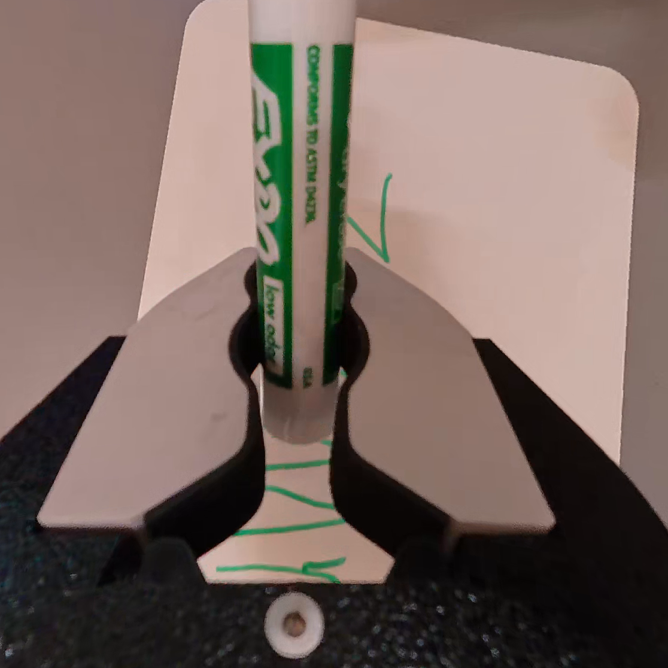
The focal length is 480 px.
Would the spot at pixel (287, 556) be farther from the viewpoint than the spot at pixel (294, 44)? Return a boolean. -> True
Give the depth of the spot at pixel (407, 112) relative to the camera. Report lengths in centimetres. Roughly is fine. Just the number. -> 23
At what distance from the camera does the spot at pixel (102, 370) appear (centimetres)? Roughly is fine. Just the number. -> 8
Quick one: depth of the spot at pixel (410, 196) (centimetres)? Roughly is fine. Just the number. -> 23
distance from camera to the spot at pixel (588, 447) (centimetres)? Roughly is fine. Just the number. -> 8
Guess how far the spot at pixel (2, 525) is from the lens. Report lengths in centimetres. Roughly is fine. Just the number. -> 6
